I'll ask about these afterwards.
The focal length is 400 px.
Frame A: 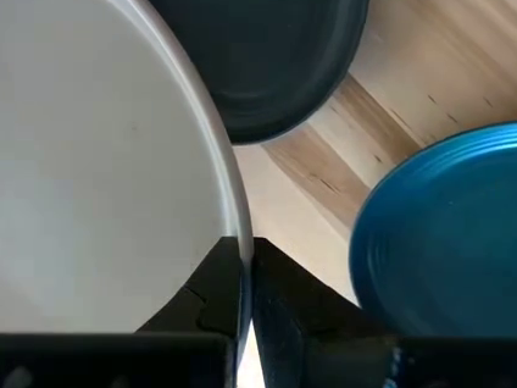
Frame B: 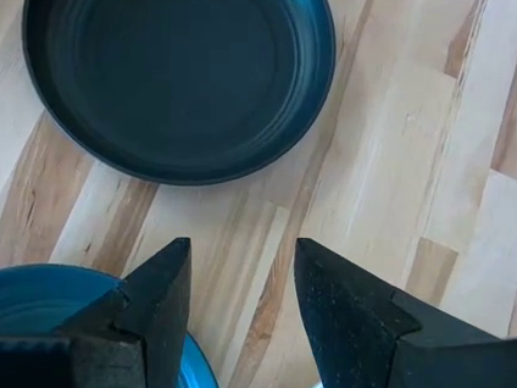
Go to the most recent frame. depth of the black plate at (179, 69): 26 cm
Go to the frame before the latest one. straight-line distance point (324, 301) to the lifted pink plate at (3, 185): 13 cm
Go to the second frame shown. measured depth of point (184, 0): 27 cm
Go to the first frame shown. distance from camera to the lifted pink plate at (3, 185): 14 cm
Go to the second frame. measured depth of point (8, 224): 23 cm
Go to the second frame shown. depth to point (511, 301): 31 cm
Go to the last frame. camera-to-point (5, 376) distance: 3 cm
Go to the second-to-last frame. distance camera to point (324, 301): 7 cm
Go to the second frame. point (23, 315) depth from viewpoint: 21 cm
